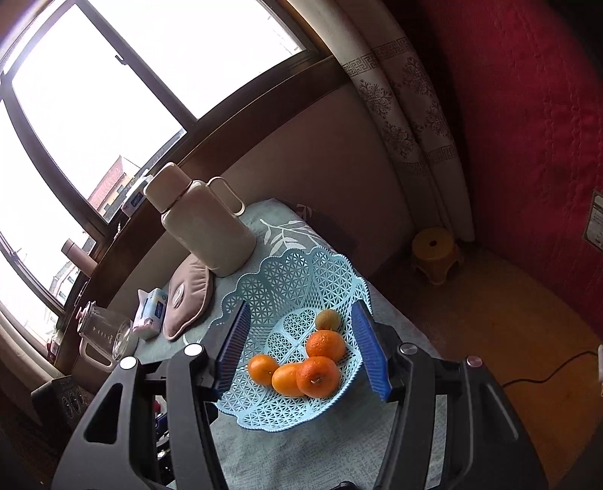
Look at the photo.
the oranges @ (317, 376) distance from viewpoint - 17.1 centimetres
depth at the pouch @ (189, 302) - 40.8 centimetres
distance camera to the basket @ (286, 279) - 30.8 centimetres
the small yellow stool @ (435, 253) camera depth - 84.0 centimetres
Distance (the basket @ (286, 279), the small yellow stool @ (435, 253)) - 78.8 centimetres
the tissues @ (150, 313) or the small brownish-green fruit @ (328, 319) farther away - the tissues
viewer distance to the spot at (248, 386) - 23.5 centimetres
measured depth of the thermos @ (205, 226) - 40.4 centimetres
